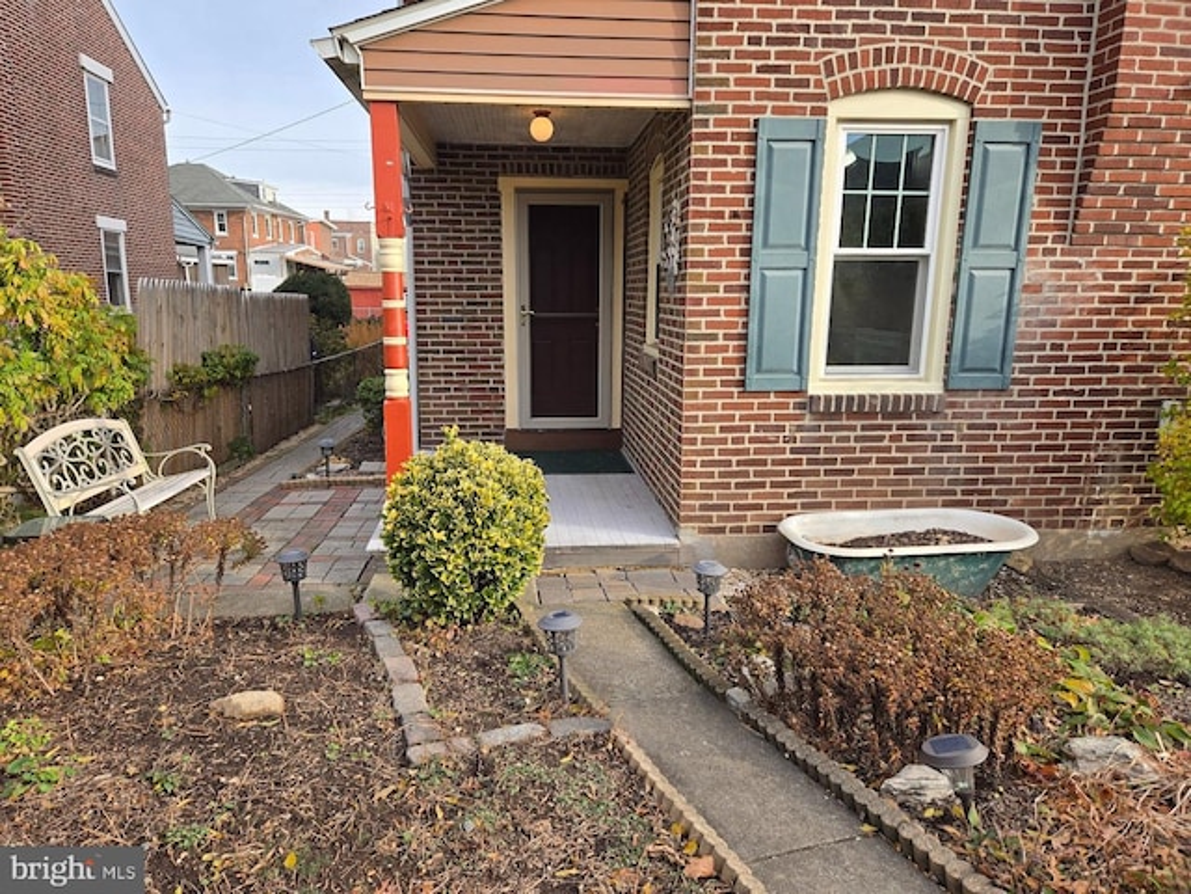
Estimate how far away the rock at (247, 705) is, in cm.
289.8
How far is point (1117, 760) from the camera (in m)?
2.564
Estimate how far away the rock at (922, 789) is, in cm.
240.6
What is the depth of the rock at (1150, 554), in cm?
483.6
